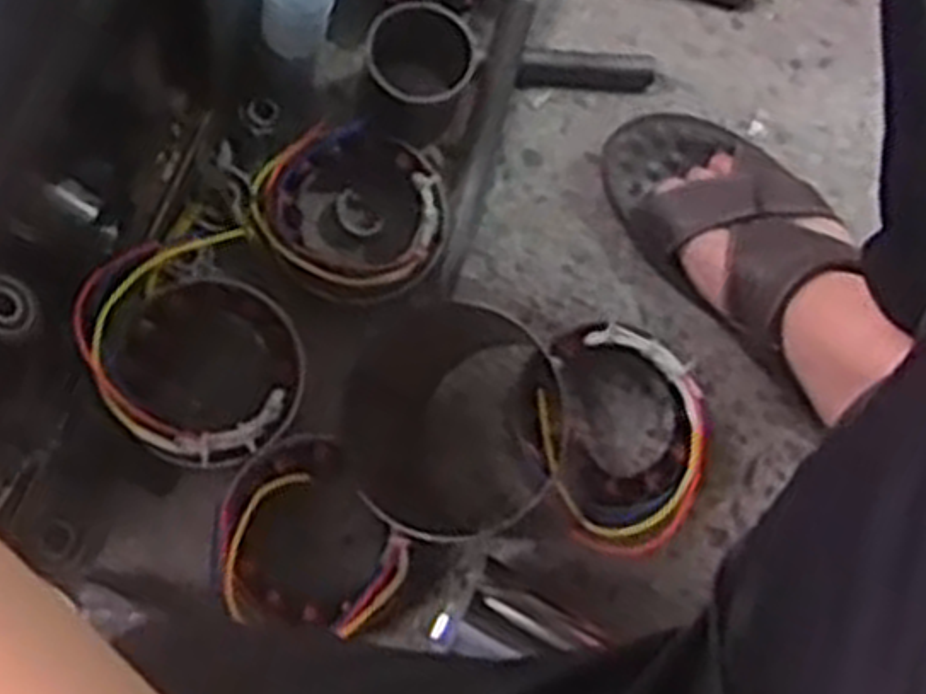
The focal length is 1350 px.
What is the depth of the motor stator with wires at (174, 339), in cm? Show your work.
Edge pixels: (76, 350), (304, 350)
Actual size ~ 14.1 cm
Apparent size = 304 - 76 = 228 px
Distance from the camera = focal length * actual size / apparent size = 1350 * 14.1 / 228 = 83.5 cm
